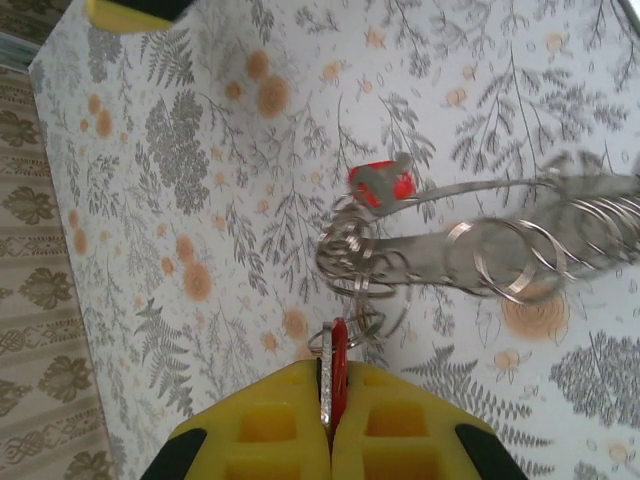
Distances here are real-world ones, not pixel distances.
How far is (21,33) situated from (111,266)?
0.477 meters

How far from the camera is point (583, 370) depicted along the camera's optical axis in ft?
0.815

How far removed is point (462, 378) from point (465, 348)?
2.3 cm

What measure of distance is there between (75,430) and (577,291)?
659 millimetres

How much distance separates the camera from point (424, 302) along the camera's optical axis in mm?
304

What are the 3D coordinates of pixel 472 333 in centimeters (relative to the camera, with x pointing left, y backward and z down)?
(-10.9, -28.5, 6.8)

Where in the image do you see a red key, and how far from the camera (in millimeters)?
[336, 364], 80 millimeters

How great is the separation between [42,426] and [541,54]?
0.712 meters

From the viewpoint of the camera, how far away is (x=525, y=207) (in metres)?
0.264

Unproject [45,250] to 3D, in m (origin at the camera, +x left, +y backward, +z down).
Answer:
(0.447, -0.620, 0.016)

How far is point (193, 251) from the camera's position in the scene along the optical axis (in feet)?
1.468

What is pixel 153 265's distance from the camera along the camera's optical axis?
489 millimetres

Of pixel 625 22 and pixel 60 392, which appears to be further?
pixel 60 392

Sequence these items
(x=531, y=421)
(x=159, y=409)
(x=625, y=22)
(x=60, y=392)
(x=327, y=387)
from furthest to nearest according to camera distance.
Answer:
(x=60, y=392) → (x=159, y=409) → (x=531, y=421) → (x=625, y=22) → (x=327, y=387)

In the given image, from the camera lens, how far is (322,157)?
350 mm

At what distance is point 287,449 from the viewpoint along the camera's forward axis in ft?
0.197

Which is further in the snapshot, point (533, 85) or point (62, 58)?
point (62, 58)

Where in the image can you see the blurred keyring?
(470,259)

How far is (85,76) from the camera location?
1.860ft
